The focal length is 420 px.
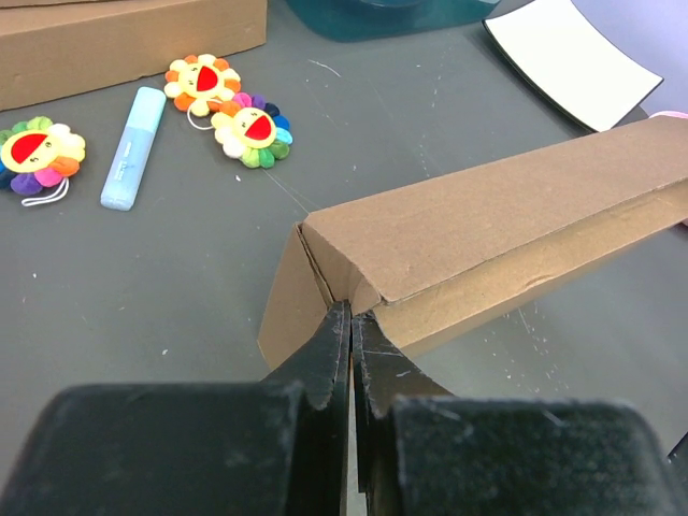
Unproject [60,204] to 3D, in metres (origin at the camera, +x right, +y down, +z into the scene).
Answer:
(-0.223, -0.042, 0.320)

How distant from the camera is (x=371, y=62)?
1.591 feet

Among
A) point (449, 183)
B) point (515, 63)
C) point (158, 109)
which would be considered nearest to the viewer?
point (449, 183)

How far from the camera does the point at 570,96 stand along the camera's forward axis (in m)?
0.541

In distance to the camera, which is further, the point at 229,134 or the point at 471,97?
the point at 471,97

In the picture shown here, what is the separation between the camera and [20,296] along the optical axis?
28.8 cm

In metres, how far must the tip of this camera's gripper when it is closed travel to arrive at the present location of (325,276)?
0.017

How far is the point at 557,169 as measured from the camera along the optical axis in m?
0.203

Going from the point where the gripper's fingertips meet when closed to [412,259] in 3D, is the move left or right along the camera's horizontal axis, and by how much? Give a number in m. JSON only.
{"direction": "right", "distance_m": 0.020}

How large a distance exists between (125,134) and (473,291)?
314mm

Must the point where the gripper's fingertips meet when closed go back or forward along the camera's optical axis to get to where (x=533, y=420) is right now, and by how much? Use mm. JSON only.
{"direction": "back", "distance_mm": 117}

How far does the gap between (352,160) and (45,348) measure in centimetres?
29.4

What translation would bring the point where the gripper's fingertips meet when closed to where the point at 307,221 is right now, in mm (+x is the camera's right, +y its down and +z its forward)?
(-17, -33, 11)

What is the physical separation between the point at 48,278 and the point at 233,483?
1.108 ft

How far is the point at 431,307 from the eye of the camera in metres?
0.167

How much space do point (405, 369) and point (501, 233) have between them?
0.292 ft

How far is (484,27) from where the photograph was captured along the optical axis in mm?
576

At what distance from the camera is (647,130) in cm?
25.1

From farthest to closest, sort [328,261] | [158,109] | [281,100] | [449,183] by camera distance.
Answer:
[281,100] > [158,109] > [449,183] > [328,261]

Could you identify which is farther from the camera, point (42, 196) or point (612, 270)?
point (612, 270)

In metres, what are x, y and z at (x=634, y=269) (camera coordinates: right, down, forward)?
(0.317, 0.012, 0.462)

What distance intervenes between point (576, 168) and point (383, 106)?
292mm

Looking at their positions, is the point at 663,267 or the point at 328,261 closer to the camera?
the point at 328,261

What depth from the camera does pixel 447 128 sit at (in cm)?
47.4

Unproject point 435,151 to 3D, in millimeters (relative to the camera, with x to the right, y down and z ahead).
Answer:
(93, -117, 454)

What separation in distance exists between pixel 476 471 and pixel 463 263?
0.383 ft

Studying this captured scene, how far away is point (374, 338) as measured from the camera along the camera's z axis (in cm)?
10.8
